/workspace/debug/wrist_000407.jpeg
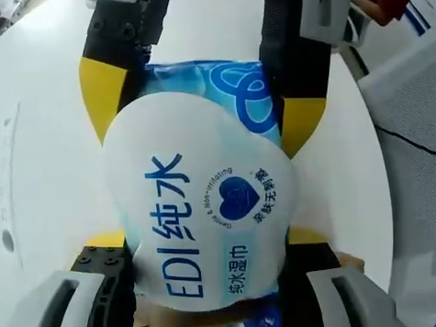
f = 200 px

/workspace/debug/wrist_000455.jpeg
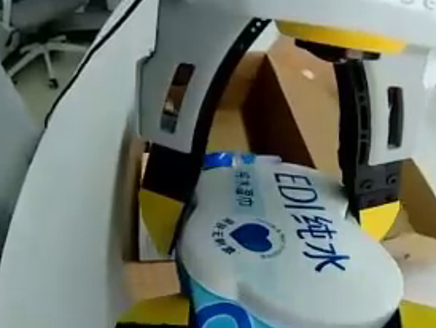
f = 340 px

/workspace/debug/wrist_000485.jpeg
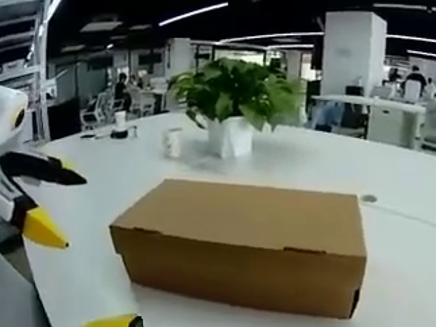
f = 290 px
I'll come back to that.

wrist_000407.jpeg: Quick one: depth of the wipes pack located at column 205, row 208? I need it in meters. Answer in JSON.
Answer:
{"answer_m": 0.072}
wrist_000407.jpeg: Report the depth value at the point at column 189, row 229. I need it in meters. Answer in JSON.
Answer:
{"answer_m": 0.073}
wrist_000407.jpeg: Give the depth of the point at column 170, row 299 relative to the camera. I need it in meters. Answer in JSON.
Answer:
{"answer_m": 0.078}
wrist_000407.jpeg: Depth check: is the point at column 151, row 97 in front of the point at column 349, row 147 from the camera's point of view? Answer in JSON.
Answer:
{"answer": true}
